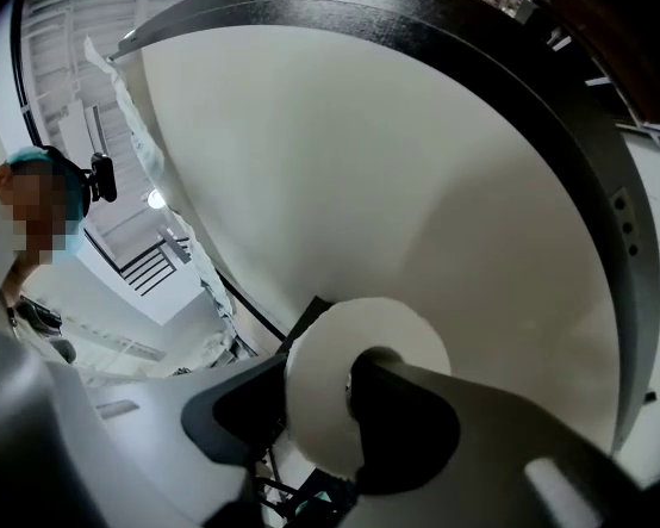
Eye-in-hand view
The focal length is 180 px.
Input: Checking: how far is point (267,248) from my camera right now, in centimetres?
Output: approximately 22.0 centimetres
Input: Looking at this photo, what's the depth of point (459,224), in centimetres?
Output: approximately 6.7 centimetres
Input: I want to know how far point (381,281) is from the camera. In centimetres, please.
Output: approximately 12.6 centimetres
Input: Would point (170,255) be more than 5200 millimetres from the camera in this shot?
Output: no
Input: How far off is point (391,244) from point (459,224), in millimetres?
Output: approximately 38 millimetres
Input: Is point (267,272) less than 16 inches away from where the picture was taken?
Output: yes
